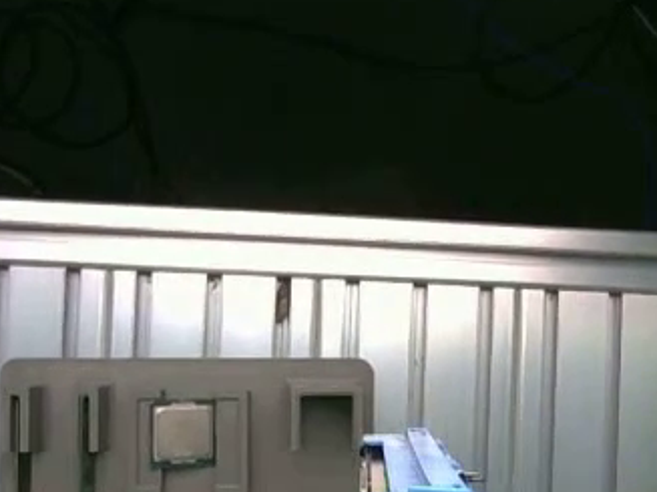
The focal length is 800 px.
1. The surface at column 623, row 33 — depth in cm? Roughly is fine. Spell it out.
One hundred thirty-seven centimetres.
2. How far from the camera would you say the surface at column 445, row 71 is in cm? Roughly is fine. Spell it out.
One hundred thirty-five centimetres.
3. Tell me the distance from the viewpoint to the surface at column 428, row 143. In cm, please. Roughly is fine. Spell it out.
One hundred thirty-four centimetres.
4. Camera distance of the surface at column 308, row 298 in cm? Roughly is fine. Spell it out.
Forty-seven centimetres.
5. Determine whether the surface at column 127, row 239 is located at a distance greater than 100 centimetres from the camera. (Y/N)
N.
